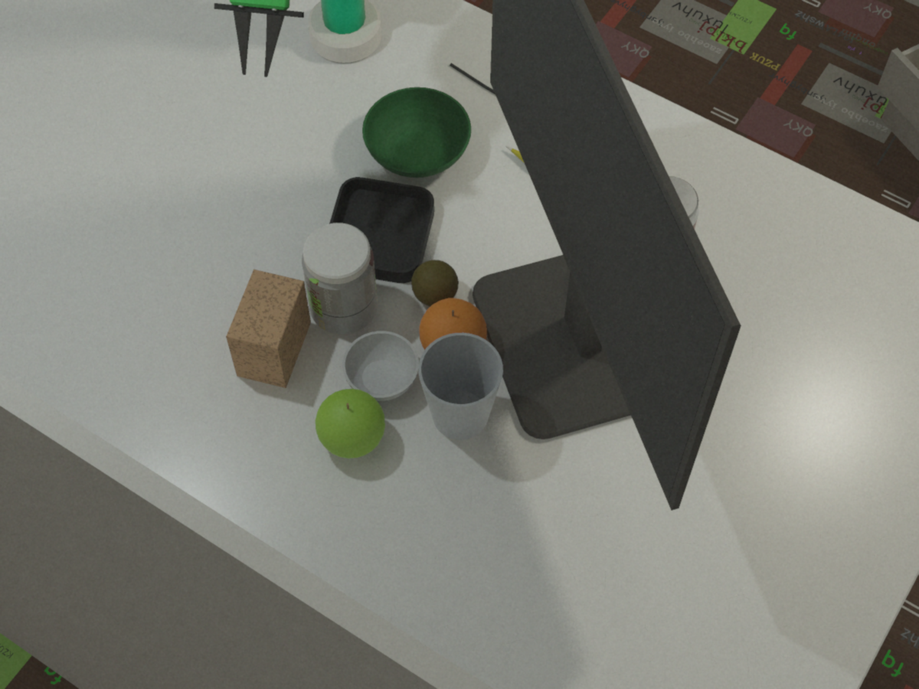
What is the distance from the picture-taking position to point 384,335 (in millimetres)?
1598

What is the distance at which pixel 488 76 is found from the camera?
71.84 inches

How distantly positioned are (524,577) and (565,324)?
0.31 meters

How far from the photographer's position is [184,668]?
1469 mm

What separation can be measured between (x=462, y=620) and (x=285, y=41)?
0.81 meters

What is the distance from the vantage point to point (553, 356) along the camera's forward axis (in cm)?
160.8

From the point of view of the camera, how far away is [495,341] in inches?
63.70

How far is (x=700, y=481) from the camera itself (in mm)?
1542

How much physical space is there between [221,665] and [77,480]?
327 millimetres

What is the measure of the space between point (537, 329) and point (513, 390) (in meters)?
0.08

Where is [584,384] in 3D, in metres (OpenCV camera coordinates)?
(0.140, 0.045, 1.590)

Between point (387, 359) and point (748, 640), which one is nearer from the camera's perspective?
point (748, 640)

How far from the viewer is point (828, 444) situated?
5.136ft

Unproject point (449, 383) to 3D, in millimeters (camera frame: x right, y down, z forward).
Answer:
(-11, 43, 1576)

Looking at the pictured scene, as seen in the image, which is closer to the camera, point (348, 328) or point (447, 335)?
point (447, 335)

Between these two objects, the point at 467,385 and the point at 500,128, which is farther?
the point at 500,128

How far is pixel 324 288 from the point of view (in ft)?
5.08

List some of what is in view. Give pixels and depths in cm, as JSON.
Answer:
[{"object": "jar", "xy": [339, 278], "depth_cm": 153.1}]
